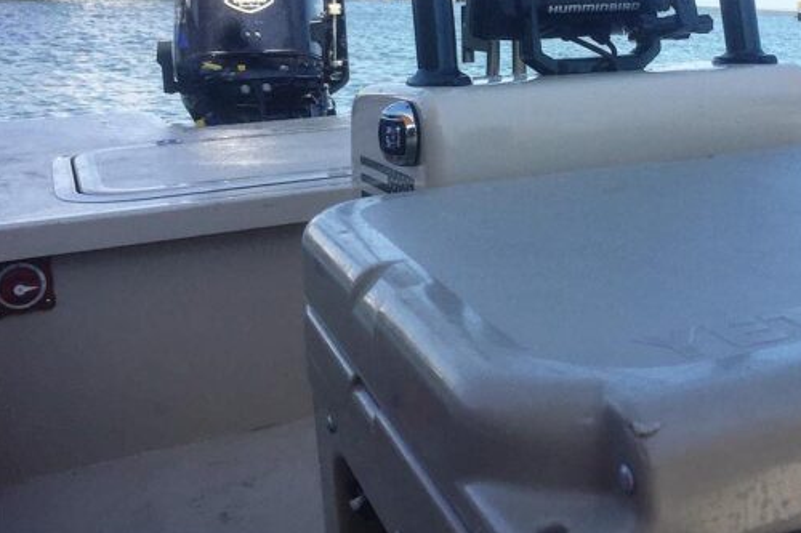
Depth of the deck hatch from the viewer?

2.84 m

